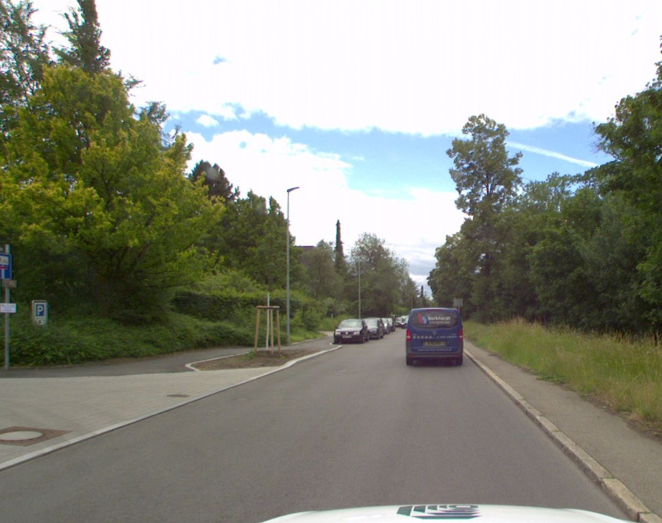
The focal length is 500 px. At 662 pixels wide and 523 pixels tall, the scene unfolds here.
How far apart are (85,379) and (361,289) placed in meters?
59.3

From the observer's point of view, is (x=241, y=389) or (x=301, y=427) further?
(x=241, y=389)

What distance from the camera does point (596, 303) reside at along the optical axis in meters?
26.8

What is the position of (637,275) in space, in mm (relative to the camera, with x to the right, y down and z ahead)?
(14320, 499, 20988)

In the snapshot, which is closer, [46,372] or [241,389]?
[241,389]

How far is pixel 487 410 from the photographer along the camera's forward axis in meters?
7.58

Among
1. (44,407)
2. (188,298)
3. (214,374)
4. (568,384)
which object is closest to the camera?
(44,407)

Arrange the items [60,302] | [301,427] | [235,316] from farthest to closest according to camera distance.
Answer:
1. [235,316]
2. [60,302]
3. [301,427]

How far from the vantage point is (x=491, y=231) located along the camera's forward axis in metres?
43.1

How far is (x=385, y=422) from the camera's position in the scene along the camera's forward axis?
698 cm

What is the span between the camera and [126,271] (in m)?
18.9

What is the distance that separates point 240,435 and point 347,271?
68.8 meters

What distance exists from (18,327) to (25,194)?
11.5 feet

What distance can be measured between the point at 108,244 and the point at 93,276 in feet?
14.8

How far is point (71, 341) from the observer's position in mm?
15104

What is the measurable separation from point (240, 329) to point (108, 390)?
13.8 m

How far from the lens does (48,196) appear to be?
14.8 m

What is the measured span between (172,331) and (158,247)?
4.47 metres

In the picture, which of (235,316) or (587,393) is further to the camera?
(235,316)

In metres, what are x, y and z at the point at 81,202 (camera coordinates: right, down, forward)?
(-6.61, -1.49, 15.62)

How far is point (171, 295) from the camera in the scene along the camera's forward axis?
20.6 metres

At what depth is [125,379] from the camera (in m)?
12.4

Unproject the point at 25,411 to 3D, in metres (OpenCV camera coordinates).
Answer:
(-4.49, 2.29, 8.41)
